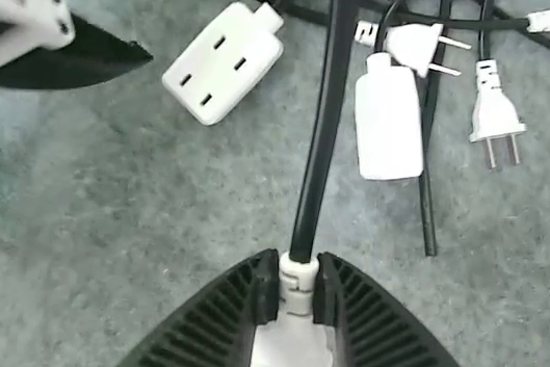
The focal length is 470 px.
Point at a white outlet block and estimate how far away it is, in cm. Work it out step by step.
Location: (221, 64)
Endpoints: (183, 105), (274, 11)
Apparent span = √((274 - 183)² + (105 - 11)²) = 131 px
Actual span ≈ 5.8 cm
Distance from the camera = focal length · actual span / apparent span = 470 · 5.8 / 131 = 20.8 cm
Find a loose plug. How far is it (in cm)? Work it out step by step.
Location: (496, 121)
Endpoints: (473, 112), (518, 116)
Apparent span = √((518 - 473)² + (116 - 112)²) = 45 px
Actual span ≈ 2.2 cm
Distance from the camera = focal length · actual span / apparent span = 470 · 2.2 / 45 = 23.0 cm
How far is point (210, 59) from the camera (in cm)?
20.6
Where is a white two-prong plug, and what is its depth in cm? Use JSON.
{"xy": [290, 349], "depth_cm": 13.2}
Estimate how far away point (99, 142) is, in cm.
23.0
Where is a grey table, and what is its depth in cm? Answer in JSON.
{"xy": [113, 211], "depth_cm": 23.4}
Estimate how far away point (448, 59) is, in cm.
23.7
